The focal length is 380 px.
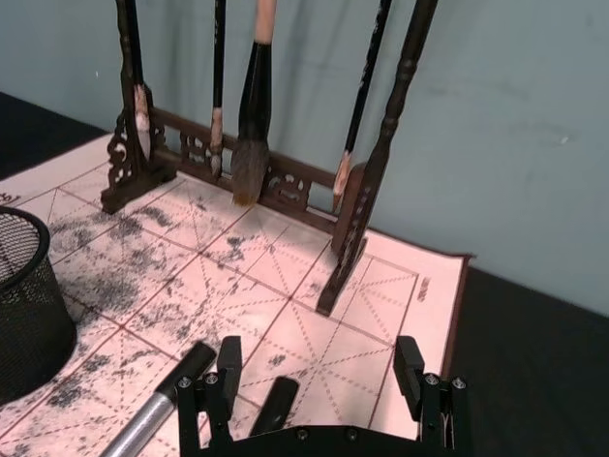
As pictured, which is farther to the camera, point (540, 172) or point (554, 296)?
point (554, 296)

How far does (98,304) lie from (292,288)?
6.78 inches

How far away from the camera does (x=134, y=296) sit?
33.1cm

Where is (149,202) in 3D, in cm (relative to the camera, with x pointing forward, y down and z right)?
(44.4, -3.0, -18.2)

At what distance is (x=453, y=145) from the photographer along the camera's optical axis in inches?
14.92

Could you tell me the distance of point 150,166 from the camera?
1.396ft

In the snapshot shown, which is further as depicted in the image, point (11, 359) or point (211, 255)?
point (211, 255)

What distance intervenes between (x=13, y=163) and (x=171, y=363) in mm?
360

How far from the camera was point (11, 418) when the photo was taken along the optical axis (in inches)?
9.31

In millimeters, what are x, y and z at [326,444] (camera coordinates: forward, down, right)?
(107, 61, 6)

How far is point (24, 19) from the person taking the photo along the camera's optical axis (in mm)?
479

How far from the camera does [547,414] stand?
1.010 ft

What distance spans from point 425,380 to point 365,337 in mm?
204

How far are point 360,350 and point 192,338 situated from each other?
142 millimetres

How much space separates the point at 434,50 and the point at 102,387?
1.270 ft

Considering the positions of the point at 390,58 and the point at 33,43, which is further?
the point at 33,43

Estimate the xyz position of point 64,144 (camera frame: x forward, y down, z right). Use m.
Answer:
(0.507, -0.113, -0.323)

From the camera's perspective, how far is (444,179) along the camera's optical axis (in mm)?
396

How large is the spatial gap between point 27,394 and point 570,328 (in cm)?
47.5

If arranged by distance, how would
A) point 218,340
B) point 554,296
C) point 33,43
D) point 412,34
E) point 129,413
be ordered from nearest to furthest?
1. point 412,34
2. point 129,413
3. point 218,340
4. point 554,296
5. point 33,43

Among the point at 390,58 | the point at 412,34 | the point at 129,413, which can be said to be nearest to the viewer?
the point at 412,34

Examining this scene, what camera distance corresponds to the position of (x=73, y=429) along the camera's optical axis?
23.8cm

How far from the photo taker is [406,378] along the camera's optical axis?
14.8cm
